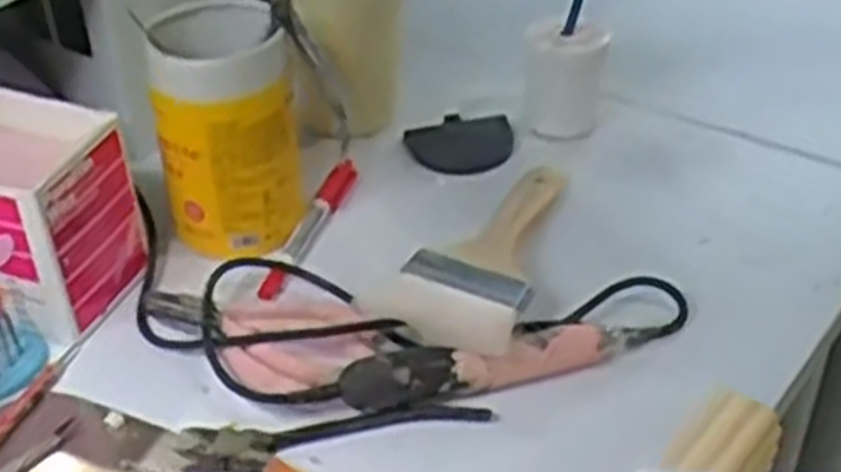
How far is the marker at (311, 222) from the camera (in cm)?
67.8
